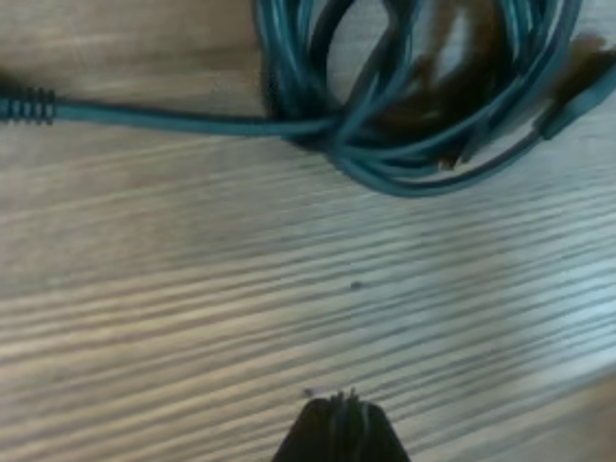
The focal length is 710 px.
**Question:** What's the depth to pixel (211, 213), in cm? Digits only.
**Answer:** 23.0

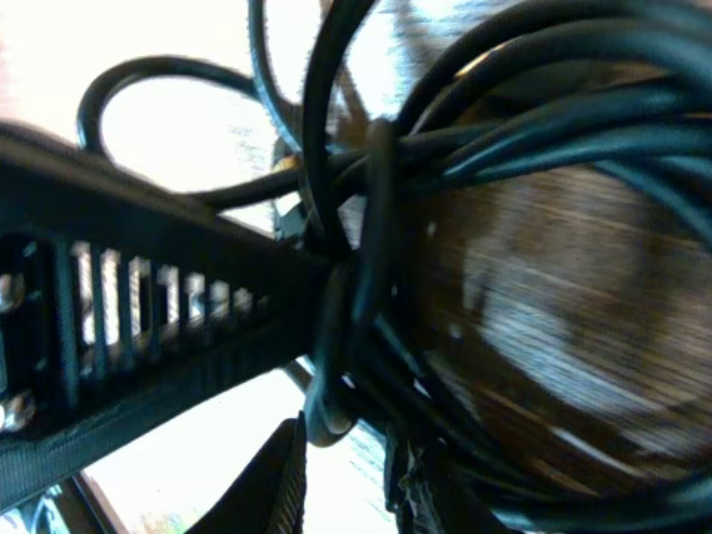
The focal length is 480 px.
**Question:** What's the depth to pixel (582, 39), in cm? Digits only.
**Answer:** 8.1

